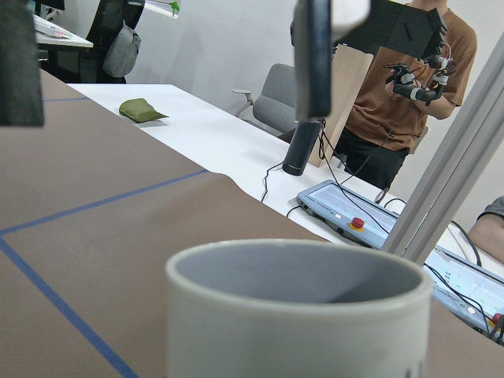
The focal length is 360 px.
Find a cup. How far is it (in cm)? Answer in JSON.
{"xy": [266, 307], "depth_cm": 9.4}
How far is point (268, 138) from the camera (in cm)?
138.5
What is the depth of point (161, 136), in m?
1.109
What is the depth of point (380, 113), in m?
1.490
